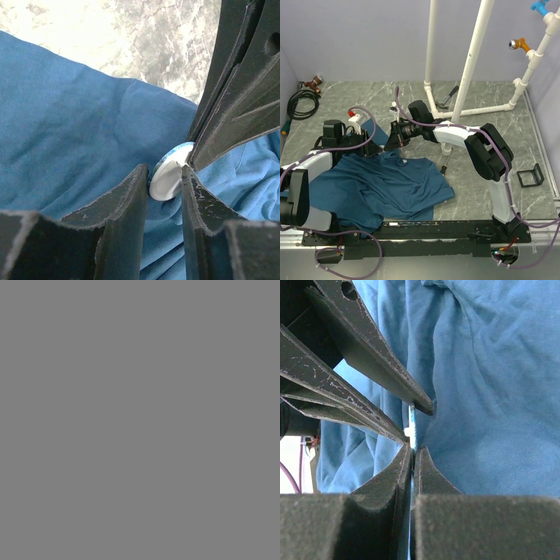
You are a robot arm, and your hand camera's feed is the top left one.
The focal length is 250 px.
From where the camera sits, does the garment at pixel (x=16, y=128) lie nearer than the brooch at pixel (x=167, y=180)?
No.

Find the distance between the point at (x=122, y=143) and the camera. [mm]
The camera is 219 millimeters from the point at (x=122, y=143).

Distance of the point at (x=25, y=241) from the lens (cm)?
Estimated at 3.4 centimeters.

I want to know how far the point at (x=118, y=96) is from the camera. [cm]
Depth: 22.7 centimeters.

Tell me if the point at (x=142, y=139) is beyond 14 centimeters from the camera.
Yes.

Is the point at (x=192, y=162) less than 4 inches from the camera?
No.

